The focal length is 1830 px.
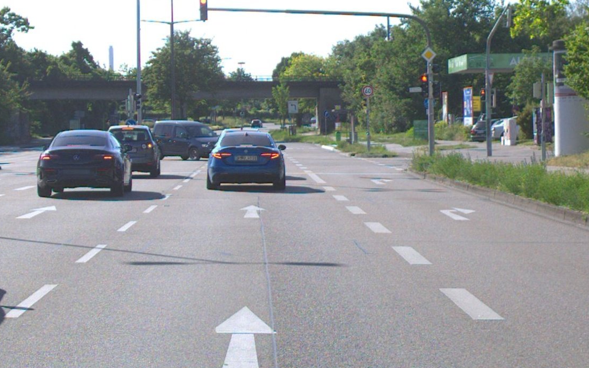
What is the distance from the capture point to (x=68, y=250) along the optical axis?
21.8 metres

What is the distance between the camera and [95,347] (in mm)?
12538

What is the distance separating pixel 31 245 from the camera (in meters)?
22.8

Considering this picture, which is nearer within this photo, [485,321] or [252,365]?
[252,365]

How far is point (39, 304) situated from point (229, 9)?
48.8m

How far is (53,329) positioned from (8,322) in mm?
471

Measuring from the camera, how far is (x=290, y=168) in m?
43.8

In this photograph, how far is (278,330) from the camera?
13.7 m

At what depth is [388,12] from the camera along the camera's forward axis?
6371 centimetres

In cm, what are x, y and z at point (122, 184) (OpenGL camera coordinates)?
(-369, -1, -3922)

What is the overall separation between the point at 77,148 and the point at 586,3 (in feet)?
67.6

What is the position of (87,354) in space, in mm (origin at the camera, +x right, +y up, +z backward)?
(-1374, -1120, -12107)

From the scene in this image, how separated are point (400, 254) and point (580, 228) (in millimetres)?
6599

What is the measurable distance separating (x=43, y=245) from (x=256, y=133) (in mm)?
20980

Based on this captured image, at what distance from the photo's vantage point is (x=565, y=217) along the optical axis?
31.3 meters

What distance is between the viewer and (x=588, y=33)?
56825 mm

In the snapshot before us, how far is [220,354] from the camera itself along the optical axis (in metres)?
12.2

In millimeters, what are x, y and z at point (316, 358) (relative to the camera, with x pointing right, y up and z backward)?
(143, -1141, -12052)

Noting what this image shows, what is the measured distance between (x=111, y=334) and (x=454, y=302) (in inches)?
149
